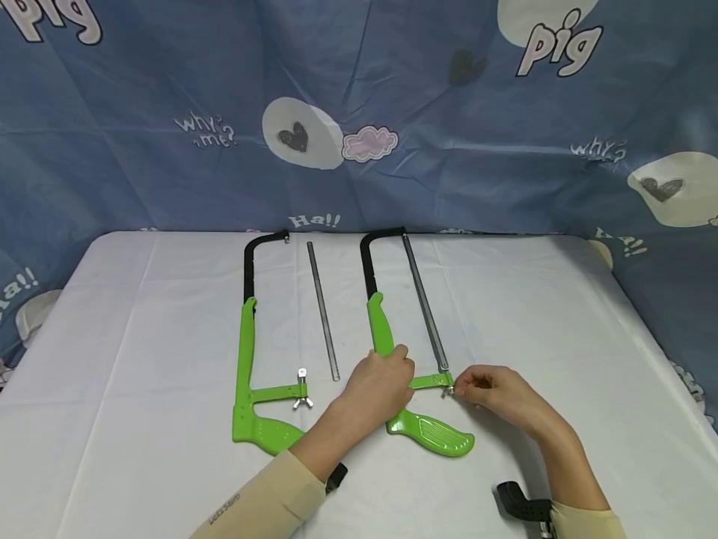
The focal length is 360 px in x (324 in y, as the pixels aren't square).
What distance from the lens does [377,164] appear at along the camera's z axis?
1.801 feet

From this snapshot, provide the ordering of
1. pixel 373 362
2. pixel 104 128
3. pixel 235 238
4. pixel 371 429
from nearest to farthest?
1. pixel 371 429
2. pixel 373 362
3. pixel 104 128
4. pixel 235 238

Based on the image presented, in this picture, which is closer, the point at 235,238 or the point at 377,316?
the point at 377,316

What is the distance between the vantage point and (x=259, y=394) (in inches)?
19.49

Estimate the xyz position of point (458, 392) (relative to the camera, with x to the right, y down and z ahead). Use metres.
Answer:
(0.140, 0.194, 0.511)

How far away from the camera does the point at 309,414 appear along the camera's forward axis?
1.617 ft

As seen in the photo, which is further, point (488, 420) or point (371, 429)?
point (488, 420)

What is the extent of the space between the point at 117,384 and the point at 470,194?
0.65 metres

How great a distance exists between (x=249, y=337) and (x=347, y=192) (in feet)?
1.01

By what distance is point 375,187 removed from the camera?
0.59 m

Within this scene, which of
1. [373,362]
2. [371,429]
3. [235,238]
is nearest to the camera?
[371,429]

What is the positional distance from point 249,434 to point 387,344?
23.7 cm

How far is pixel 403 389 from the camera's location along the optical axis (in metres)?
0.44

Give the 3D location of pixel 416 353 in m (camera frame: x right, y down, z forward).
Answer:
(0.090, 0.145, 0.560)

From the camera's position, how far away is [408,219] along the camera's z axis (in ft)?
2.25

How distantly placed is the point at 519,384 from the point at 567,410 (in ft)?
0.38

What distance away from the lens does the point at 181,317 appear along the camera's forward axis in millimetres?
567

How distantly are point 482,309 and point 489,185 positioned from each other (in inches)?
9.53

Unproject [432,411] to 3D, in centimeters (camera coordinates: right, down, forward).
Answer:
(10.2, 21.9, 50.0)

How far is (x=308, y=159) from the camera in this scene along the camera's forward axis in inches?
21.46

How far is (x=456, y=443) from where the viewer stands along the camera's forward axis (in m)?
0.47

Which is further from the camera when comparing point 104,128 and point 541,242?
point 541,242

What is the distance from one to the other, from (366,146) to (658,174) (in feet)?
1.37
